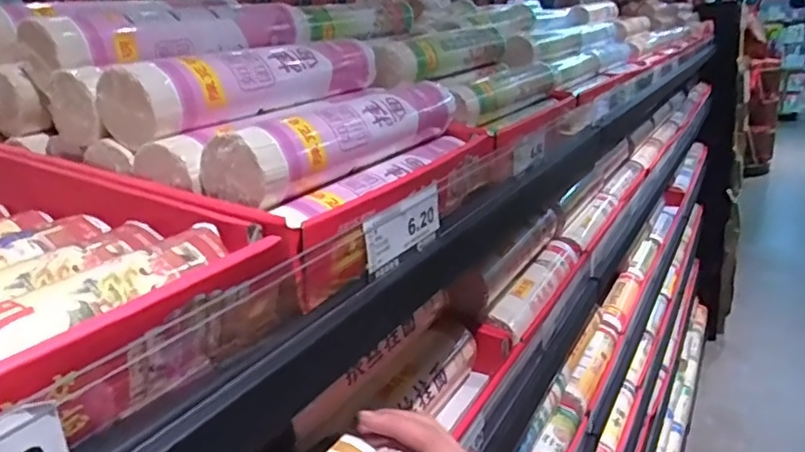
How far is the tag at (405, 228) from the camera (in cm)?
37.1
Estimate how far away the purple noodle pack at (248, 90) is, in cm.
42.8
